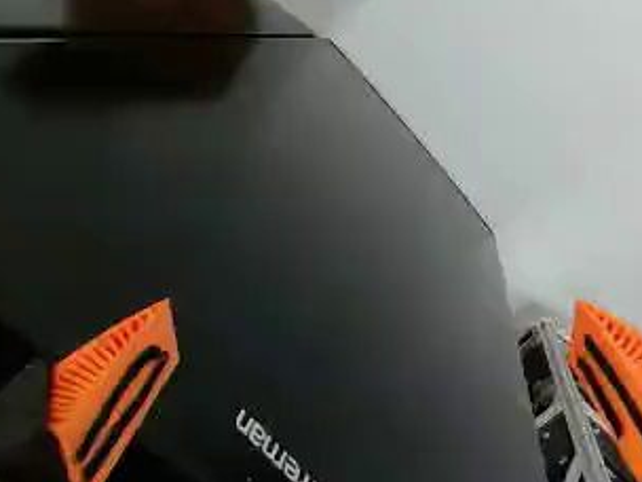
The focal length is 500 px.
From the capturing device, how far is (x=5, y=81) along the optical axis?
0.241 m

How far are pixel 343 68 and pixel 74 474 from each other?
29.51 inches

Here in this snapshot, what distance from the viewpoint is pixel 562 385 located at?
708 millimetres

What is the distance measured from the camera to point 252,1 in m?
0.737

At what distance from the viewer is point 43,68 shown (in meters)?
0.267

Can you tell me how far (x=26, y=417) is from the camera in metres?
0.128

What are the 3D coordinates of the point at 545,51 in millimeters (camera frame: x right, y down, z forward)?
(374, -314, 786)

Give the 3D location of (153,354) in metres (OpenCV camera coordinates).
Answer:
(-0.055, 0.037, 0.176)

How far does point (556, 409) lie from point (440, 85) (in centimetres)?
53.9

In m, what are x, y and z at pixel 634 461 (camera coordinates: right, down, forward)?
(0.086, 0.060, 0.134)

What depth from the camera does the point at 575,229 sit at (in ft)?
2.877

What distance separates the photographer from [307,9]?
0.853 m

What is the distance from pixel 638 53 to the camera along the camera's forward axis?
75.2 centimetres

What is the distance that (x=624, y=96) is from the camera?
0.779 m
